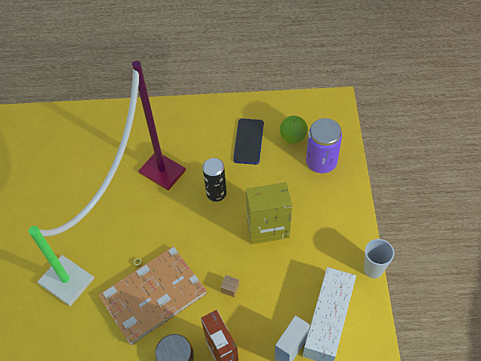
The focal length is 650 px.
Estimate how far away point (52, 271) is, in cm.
157.5
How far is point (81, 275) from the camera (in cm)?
156.7
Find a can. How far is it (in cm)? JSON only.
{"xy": [214, 179], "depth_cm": 158.4}
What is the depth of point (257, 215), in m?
1.492
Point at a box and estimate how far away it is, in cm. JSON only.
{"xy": [329, 316], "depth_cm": 143.8}
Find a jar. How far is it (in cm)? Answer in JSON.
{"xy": [323, 145], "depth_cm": 161.0}
